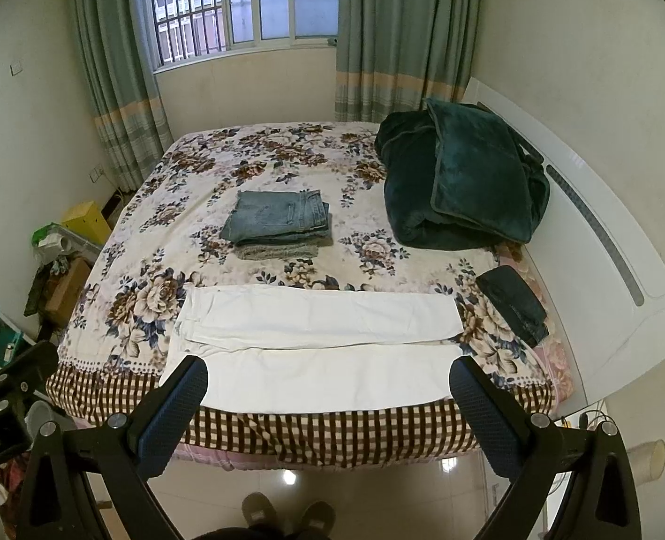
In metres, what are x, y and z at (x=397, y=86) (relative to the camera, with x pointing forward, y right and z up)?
(1.566, 0.428, 1.199)

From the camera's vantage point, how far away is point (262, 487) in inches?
33.02

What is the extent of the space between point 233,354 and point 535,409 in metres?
0.871

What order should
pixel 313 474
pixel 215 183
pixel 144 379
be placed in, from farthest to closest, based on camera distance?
pixel 215 183 → pixel 313 474 → pixel 144 379

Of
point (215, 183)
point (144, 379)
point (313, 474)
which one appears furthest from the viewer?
point (215, 183)

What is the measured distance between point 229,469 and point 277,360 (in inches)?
13.76

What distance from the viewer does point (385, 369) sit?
2.286 ft

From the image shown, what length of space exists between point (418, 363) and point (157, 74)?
7.456ft

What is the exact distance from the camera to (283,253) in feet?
3.052

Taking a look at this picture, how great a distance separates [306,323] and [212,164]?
1.036 metres

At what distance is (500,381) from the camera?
66.7 centimetres

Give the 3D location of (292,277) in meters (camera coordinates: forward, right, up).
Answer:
(0.880, -0.122, -0.024)

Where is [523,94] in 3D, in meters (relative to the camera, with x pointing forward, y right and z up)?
(0.962, 0.924, 0.847)

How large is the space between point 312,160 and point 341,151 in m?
0.174

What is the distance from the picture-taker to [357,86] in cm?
154.6

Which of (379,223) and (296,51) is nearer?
(379,223)

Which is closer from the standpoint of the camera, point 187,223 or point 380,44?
point 187,223

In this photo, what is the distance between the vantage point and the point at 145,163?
1787mm

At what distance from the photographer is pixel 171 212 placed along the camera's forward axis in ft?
3.542

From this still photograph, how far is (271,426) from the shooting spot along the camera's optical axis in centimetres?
59.4

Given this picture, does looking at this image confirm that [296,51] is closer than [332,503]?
No

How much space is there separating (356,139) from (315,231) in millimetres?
852

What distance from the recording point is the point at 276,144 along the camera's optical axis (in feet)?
4.662
